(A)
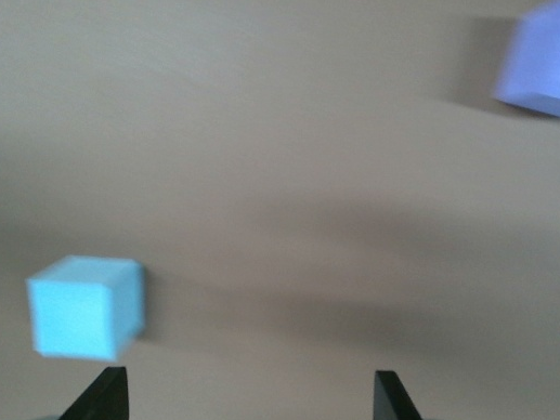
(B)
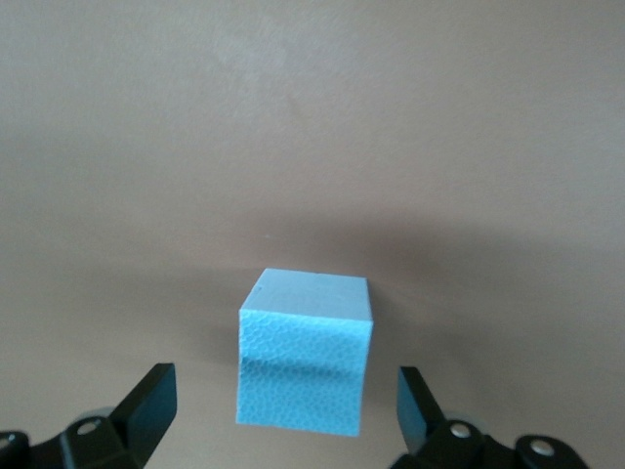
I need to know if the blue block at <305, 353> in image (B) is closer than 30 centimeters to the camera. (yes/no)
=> Yes
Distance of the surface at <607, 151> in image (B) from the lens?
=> 19.9 centimeters from the camera.
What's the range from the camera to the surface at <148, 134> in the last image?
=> Estimated at 21.5 centimeters.
